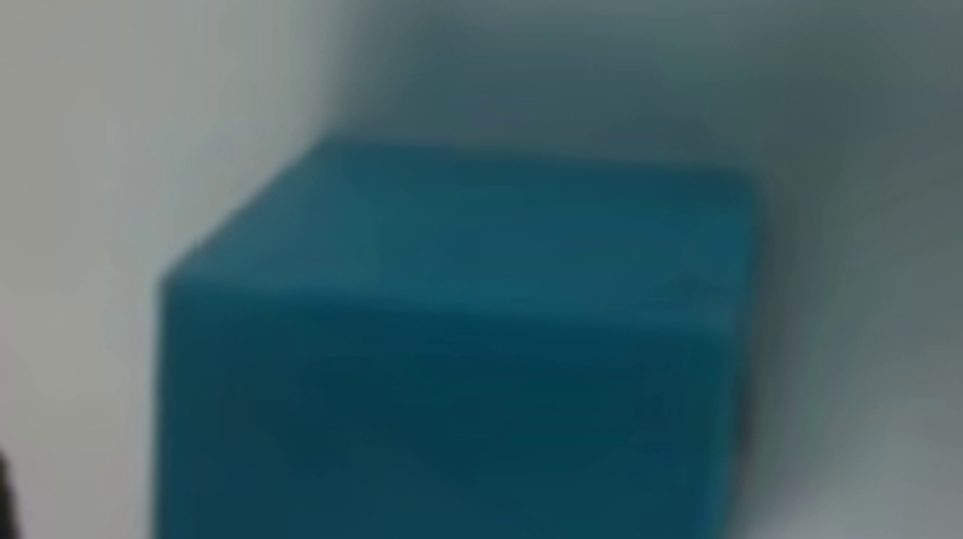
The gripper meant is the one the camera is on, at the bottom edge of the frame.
Shift the hand to face the cyan-blue cube at (449,455): how much over and up or down?
Left by 0.7 in, then up by 0.2 in.

What is the depth value of the cyan-blue cube at (449,455)?
4.7 in.

